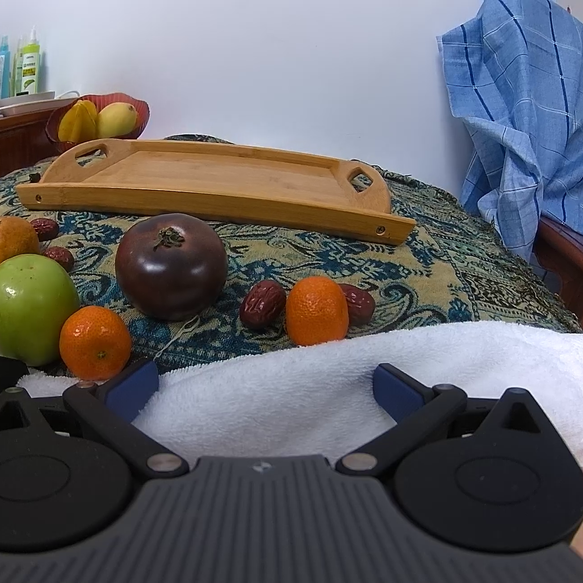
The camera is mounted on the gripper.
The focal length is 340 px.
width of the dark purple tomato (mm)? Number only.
64
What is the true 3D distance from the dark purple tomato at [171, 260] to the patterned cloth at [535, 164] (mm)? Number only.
651
